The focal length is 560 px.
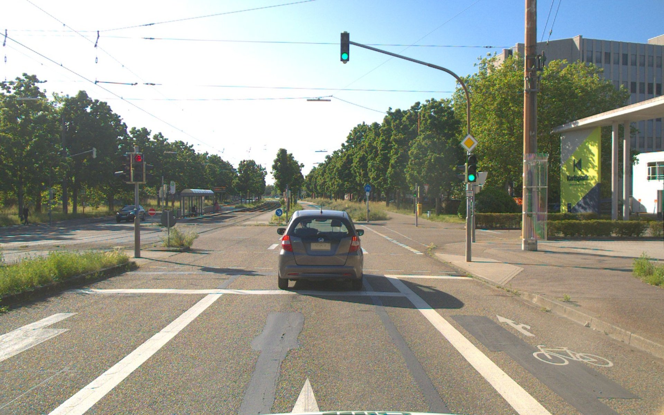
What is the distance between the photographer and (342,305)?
9.14 metres

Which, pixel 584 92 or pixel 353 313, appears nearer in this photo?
pixel 353 313

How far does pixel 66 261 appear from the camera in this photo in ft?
36.4

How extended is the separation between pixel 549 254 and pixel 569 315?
35.8 ft

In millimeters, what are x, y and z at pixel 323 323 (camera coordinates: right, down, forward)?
(-192, 1573, 7728)

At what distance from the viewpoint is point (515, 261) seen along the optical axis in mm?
16629

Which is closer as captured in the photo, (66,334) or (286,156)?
(66,334)

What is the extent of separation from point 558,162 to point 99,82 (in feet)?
151

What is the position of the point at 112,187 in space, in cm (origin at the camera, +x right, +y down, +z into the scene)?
(-3115, -214, 7745)

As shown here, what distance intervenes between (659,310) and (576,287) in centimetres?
251

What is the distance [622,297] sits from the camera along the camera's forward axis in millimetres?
9579

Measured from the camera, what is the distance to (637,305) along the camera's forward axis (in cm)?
881

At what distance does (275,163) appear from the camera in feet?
181

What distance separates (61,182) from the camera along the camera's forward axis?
212 feet

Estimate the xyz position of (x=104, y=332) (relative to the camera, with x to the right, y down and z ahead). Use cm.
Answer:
(-294, 154, 705)

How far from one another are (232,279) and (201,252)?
764cm

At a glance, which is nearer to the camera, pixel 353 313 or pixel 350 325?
pixel 350 325

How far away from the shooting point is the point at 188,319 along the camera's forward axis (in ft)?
25.6

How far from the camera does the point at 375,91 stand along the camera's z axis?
799 inches

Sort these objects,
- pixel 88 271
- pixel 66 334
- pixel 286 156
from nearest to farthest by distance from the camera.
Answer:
pixel 66 334, pixel 88 271, pixel 286 156

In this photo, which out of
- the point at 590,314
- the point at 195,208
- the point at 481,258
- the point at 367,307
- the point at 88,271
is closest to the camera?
the point at 590,314

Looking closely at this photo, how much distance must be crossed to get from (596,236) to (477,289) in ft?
71.9

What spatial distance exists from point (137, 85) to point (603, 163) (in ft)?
152
